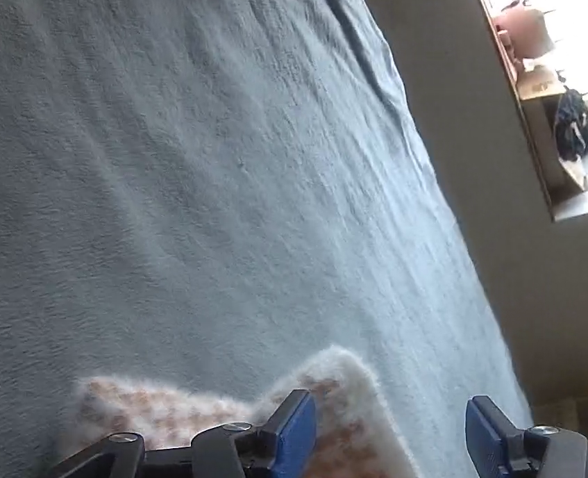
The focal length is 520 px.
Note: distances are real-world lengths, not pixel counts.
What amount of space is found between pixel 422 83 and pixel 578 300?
87.2cm

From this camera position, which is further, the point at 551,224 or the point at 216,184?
the point at 551,224

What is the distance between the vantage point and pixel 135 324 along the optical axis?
22.2cm

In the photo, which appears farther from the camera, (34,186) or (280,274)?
(280,274)

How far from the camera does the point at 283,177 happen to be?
14.65 inches

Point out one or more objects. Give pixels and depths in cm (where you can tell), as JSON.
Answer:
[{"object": "fuzzy checked sweater", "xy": [348, 474]}, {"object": "blue bedspread", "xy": [111, 140], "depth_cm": 23.7}]

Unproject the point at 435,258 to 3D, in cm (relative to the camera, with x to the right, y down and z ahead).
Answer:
(18.0, 2.4, 64.7)

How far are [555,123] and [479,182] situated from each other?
313 millimetres

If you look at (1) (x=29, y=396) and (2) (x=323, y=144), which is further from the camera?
(2) (x=323, y=144)

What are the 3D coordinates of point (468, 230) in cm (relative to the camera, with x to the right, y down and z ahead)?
(51.7, -3.0, 149.2)

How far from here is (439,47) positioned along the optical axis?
1258mm

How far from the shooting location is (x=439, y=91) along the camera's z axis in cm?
131.6

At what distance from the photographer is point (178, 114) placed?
0.941ft

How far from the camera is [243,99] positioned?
1.161 feet

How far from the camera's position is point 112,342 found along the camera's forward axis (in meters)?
0.208

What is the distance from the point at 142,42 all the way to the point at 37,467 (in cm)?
22.0

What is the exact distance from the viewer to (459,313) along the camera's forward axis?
0.668 meters

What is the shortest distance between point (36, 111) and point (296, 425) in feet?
0.571
